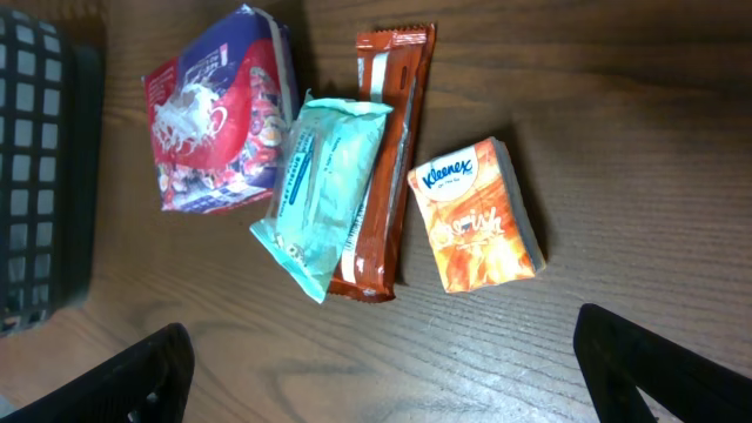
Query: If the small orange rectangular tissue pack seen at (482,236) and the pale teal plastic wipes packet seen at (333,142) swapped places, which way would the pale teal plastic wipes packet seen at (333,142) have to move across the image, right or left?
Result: right
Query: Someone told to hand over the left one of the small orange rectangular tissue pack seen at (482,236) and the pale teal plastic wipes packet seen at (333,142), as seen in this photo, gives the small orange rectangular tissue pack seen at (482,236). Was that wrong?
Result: yes
